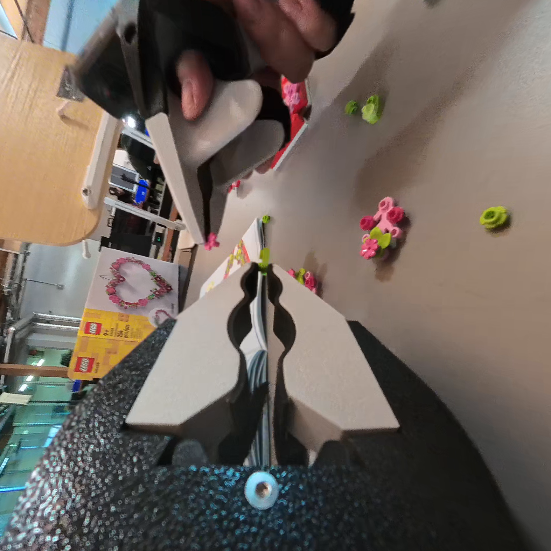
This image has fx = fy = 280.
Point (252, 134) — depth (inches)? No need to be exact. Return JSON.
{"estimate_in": 7}
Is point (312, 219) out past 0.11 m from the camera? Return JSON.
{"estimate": true}
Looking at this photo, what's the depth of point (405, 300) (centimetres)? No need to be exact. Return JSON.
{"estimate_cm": 13}
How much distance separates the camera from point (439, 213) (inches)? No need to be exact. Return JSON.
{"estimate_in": 5}
